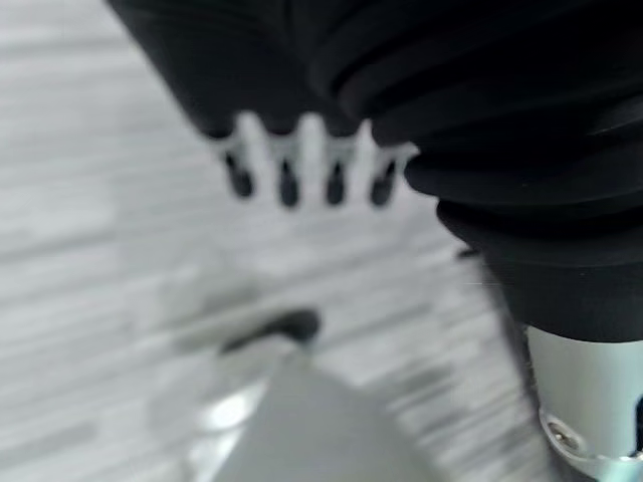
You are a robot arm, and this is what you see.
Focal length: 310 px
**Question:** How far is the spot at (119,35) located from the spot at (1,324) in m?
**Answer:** Just about 0.522m.

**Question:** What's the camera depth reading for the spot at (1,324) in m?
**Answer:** About 0.450m.

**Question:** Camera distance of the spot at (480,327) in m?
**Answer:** 0.647m, roughly.

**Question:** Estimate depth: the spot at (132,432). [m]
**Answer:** Estimated at 0.467m.

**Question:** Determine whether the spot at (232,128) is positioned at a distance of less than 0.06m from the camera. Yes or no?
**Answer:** no

